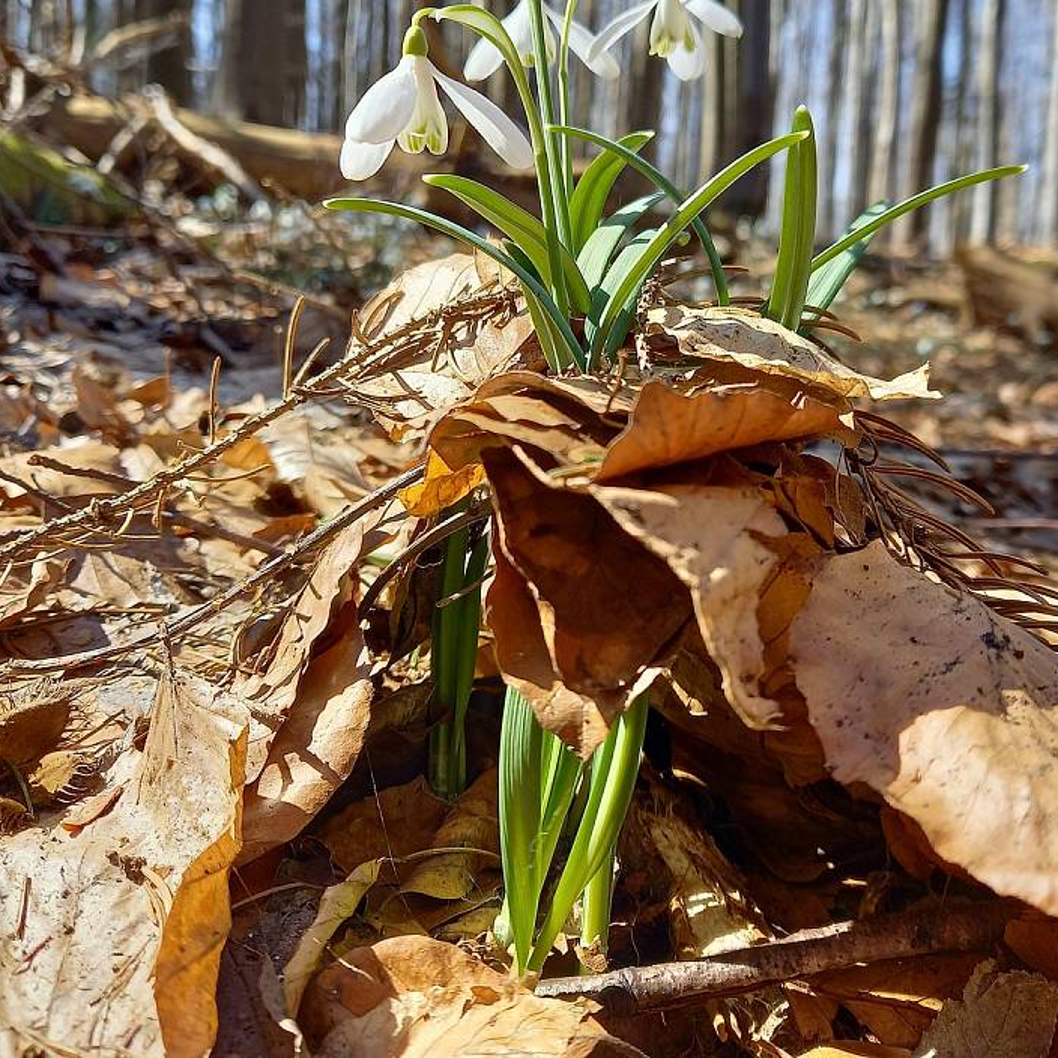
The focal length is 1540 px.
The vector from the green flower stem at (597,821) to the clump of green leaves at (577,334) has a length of 7.0 centimeters.
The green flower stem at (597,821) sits 21.2 centimeters from the camera.
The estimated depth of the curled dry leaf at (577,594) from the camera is 19.7 centimeters.
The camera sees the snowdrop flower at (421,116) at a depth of 22.2 centimeters.
